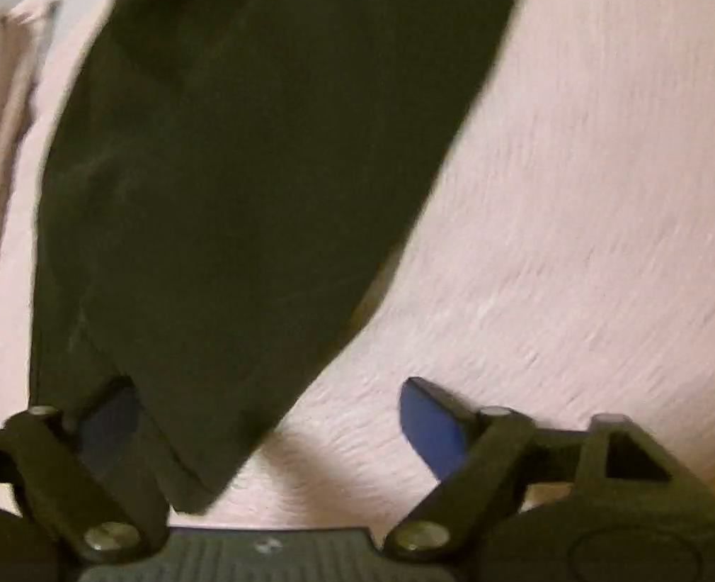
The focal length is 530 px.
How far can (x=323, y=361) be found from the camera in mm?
170

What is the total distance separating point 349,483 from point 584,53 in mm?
144

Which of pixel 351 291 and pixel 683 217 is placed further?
pixel 351 291

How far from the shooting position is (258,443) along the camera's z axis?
0.178 m

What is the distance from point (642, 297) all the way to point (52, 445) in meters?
0.127

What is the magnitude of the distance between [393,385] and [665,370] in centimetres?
7.7

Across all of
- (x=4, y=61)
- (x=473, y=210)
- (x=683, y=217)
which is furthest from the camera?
(x=4, y=61)

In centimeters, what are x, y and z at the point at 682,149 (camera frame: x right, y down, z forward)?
(8.2, -3.3, 11.3)

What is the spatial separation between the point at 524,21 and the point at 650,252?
0.083 meters

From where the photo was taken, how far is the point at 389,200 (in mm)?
164

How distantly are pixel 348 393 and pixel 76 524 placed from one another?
0.108 m

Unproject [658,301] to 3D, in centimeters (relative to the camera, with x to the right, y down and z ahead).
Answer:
(7.1, 0.3, 11.1)

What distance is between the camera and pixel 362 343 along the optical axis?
0.164 m

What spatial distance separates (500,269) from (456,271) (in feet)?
0.045

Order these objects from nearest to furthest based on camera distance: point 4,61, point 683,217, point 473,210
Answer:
point 683,217 < point 473,210 < point 4,61

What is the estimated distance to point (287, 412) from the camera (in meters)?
0.174

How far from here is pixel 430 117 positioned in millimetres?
161

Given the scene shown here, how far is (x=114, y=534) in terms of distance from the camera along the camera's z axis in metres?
0.060

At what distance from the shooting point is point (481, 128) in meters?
0.152

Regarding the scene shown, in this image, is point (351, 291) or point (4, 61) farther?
point (4, 61)

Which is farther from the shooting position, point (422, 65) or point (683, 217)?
point (422, 65)

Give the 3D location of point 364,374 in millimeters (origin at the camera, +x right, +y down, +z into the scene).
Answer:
(2, 25, 161)

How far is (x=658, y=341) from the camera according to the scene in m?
0.109
